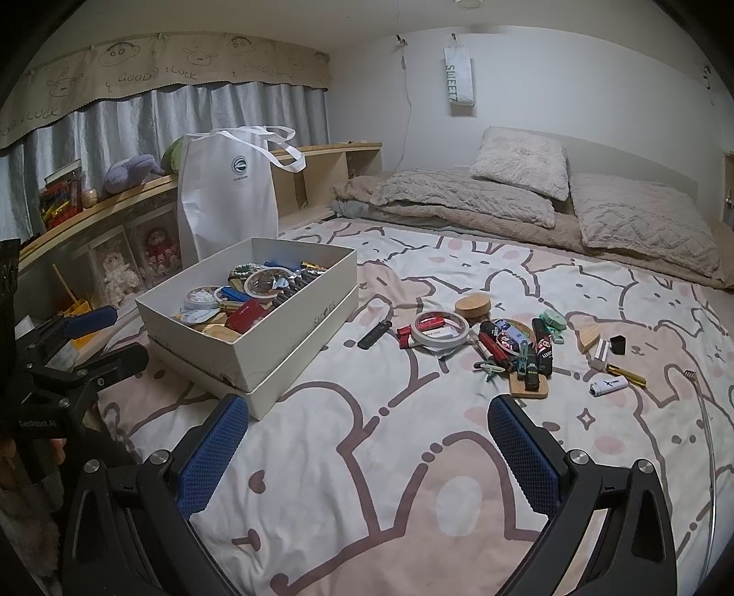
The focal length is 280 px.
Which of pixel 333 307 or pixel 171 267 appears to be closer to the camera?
pixel 333 307

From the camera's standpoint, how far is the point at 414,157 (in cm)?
126.8

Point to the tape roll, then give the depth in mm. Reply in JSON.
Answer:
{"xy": [440, 329], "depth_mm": 426}

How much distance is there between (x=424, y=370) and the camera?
0.379m

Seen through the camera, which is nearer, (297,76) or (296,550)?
(296,550)

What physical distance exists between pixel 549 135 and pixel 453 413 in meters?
1.279

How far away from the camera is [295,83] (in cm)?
102.1

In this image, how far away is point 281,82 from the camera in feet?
3.144

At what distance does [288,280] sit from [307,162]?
3.138 ft

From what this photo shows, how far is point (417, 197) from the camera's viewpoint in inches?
36.61

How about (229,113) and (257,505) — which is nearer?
(257,505)

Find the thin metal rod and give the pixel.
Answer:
(704, 412)

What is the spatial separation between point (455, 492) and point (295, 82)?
161.6 cm

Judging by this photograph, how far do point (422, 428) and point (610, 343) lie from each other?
1.244 ft

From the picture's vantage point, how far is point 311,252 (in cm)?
53.7

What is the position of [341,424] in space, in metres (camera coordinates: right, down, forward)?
(-0.033, 0.126, 0.308)

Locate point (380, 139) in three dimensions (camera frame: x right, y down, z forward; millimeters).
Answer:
(56, -930, 1293)

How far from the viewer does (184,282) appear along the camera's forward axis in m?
0.431

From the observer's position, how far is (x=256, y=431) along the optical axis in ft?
0.974
